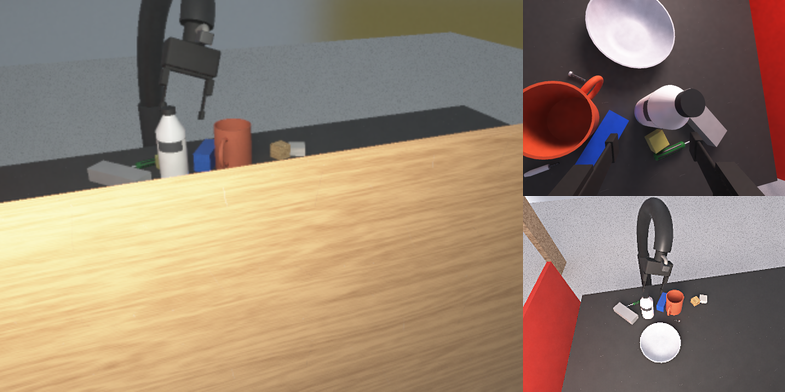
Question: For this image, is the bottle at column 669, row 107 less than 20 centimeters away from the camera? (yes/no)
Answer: Yes

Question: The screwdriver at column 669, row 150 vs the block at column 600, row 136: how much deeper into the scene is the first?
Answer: 6.3 centimeters

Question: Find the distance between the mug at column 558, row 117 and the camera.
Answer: 23.3 centimeters

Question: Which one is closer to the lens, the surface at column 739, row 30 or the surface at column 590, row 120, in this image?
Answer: The surface at column 590, row 120

